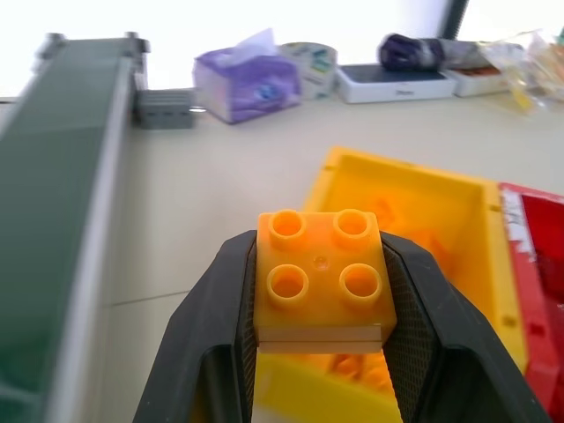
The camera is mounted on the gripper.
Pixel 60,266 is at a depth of 7.0in.
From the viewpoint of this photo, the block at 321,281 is 3.3in away.
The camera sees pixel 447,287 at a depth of 2.7in.
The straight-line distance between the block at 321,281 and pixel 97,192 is 7.8in.
